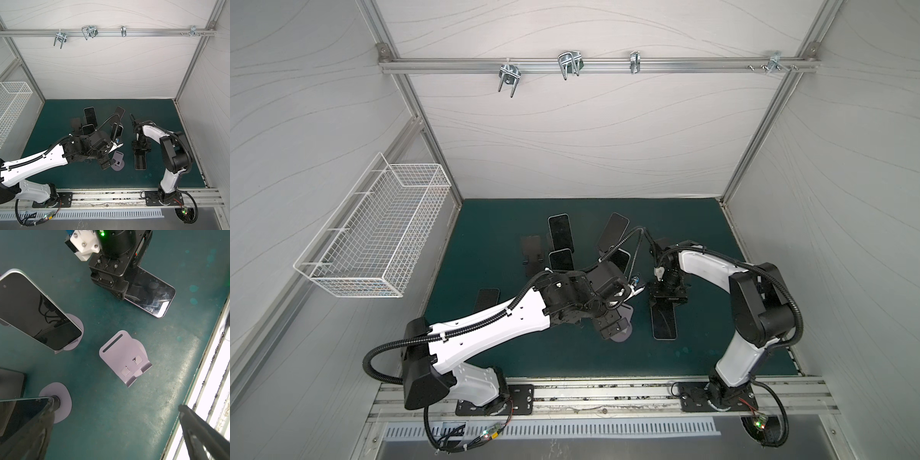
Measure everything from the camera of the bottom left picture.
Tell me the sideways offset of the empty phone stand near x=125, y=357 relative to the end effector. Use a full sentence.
Compared with the fingertips, the empty phone stand near x=125, y=357 sits off to the side by 18 millimetres to the right.
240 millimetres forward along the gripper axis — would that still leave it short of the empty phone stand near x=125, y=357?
no
